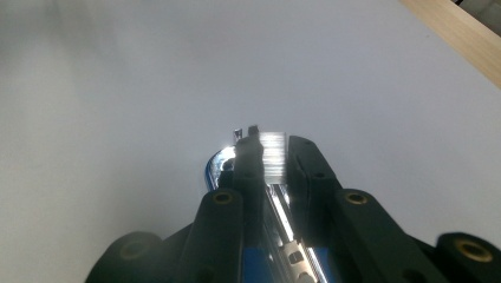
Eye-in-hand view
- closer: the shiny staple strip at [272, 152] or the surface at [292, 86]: shiny staple strip at [272, 152]
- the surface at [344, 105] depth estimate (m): 0.209
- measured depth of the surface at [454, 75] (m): 0.229
